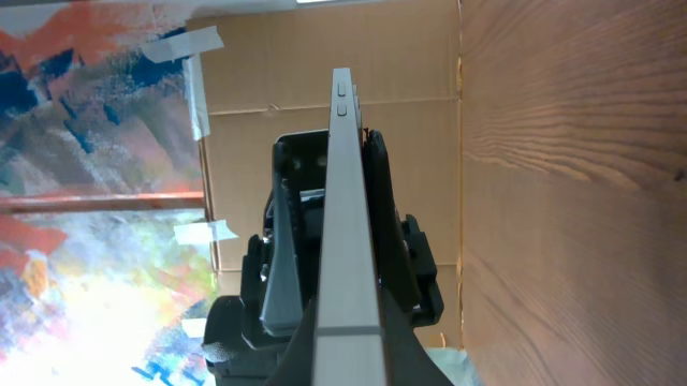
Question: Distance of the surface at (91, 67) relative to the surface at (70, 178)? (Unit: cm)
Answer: About 29.1 centimeters.

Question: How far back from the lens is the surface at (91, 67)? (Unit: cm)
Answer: About 84.8 centimeters.

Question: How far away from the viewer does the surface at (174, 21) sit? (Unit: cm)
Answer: About 81.3 centimeters.

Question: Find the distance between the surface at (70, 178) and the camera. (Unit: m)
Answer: About 0.894 meters.

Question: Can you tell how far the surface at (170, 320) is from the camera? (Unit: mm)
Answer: About 932 millimeters.

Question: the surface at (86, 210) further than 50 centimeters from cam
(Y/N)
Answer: Y.

